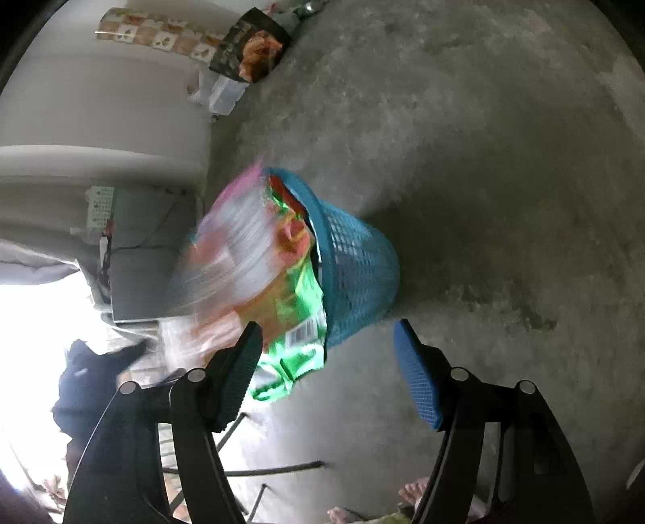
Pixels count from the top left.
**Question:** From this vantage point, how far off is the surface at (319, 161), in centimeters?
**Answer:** 53.0 cm

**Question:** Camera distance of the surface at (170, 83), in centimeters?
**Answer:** 83.3 cm

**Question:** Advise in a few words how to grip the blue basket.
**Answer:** Pinch its rim gently

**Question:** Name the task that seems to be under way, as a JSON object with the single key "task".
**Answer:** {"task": "moving colourful plastic packaging into or out of a basket"}

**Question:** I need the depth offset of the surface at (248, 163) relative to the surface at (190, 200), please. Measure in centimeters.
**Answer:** -33.2 cm

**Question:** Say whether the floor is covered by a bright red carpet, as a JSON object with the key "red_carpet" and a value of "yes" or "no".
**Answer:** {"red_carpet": "no"}

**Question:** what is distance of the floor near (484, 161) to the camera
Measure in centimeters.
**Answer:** 30.7 cm

